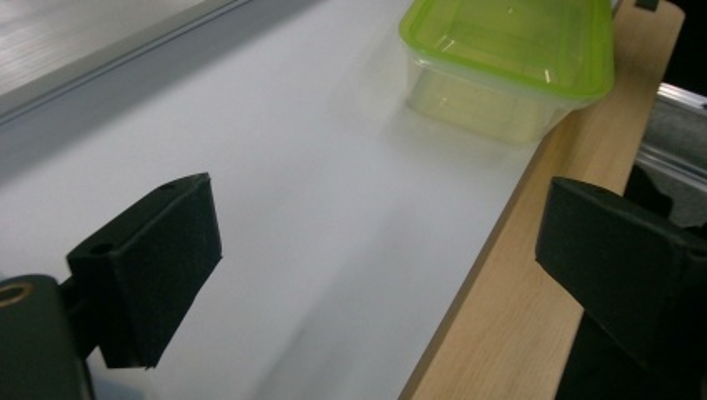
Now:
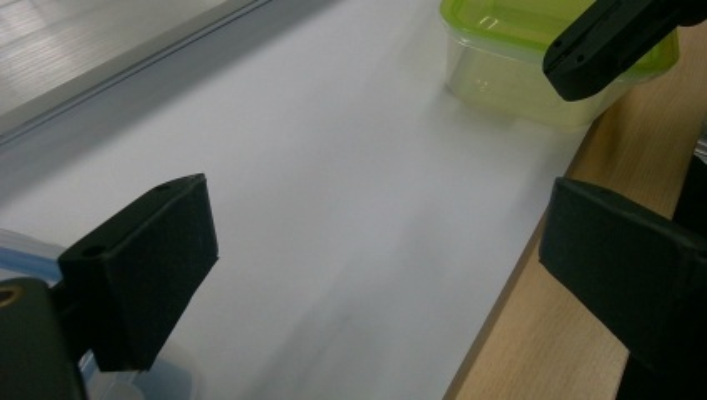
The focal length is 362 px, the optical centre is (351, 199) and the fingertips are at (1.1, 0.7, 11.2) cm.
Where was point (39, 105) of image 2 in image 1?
out of view
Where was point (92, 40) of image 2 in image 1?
[46, 44]
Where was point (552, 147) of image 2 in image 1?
[507, 161]
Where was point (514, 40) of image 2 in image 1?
[468, 63]
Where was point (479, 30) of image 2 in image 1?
[436, 52]
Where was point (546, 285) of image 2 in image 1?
[495, 295]
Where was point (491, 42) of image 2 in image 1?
[447, 64]
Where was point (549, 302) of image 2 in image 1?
[498, 311]
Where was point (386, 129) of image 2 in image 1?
[348, 141]
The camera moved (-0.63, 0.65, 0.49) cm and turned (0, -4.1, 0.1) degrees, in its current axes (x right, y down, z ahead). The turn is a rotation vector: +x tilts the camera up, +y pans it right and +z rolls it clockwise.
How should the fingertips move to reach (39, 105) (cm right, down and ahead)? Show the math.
In image 1: out of view, so can't triangulate
Estimated depth ~ 19.8 cm
Right of the camera ~ -17.3 cm
Down from the camera ~ -5.2 cm
Offset = (right, down, depth) - fingertips = (-17.3, -5.2, 19.8) - (1.1, 0.7, 11.2) = (-18.4, -5.9, 8.6) cm
Between the fingers? no
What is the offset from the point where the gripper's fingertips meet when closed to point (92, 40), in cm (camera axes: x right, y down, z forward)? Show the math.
In image 1: (46, 44)
Lens distortion: small
Corrected for the turn = (46, 44) rotated by (0, 4.1, -0.1) degrees = (88, 53)
Shift in y = 53 - 40 = 13 px
Pixels from centre = 53 - 199 = -146 px
Depth = (focal length * move down - pixels from centre * move ahead) / shift = (362 * 0.65 - (-146) * 0.49) / 13 = (235.3 - (-71.54)) / 13 = 306.84 / 13 = 23.6 cm
Right of the camera ~ -17.1 cm
Down from the camera ~ -10.4 cm
Offset = (right, down, depth) - fingertips = (-17.1, -10.4, 23.6) - (1.1, 0.7, 11.2) = (-18.2, -11.1, 12.4) cm
Between the fingers? no
